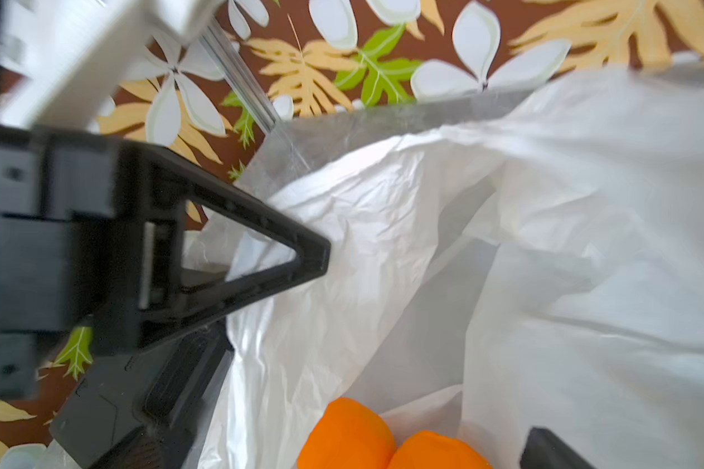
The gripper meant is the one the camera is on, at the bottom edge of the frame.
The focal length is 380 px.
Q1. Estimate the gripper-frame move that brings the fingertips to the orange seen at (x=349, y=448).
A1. right: 0.7 cm, then down: 17.1 cm, then forward: 12.2 cm

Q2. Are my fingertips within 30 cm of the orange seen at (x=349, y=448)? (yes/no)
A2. yes

